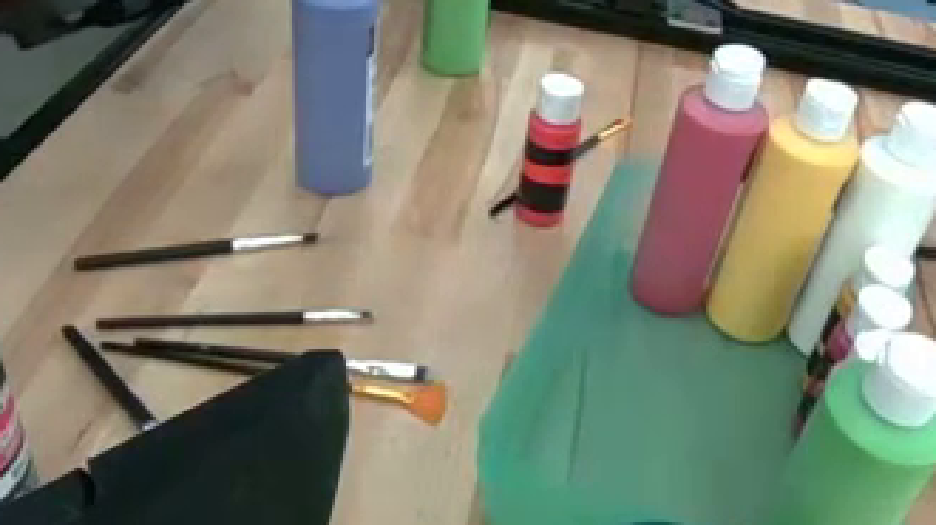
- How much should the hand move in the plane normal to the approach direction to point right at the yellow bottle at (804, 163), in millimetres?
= right: 99, down: 76
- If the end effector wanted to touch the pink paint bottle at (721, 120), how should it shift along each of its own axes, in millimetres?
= right: 58, down: 56, forward: 371
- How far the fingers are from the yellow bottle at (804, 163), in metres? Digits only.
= 0.381
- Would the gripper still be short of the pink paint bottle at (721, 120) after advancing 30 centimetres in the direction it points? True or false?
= true
